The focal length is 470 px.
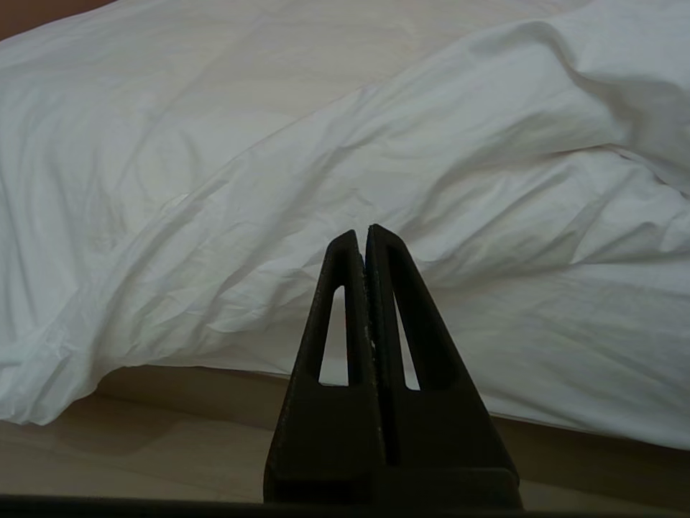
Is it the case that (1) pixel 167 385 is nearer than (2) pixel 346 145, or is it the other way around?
(2) pixel 346 145

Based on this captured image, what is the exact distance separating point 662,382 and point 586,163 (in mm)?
256

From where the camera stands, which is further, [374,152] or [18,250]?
[18,250]

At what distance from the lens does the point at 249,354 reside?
23.11 inches

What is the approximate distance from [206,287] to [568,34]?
0.358 metres

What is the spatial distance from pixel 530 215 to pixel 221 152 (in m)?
0.321

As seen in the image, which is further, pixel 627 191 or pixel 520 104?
pixel 627 191

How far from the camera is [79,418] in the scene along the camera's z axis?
34.25 inches

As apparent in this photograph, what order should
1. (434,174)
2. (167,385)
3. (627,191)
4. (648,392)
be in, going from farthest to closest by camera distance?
(167,385) > (648,392) > (627,191) > (434,174)

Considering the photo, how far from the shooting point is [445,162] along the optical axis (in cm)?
36.7

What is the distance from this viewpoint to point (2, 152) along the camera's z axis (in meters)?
0.533

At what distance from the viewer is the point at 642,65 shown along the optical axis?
0.375 metres

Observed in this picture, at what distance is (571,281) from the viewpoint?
0.465m

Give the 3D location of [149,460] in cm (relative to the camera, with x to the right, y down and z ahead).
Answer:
(-34.9, 36.1, 81.9)

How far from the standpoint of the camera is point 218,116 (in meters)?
0.542

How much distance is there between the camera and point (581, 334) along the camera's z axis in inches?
19.32

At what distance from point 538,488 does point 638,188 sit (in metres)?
0.531

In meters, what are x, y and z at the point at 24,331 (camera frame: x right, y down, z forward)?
(-0.355, 0.080, 0.501)

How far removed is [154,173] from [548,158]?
1.309 ft

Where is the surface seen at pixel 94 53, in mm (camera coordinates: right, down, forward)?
(-386, -318, 707)

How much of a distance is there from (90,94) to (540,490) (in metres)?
0.868

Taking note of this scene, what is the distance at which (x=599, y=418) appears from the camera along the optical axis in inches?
21.38

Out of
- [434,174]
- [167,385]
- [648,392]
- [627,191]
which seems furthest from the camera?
[167,385]
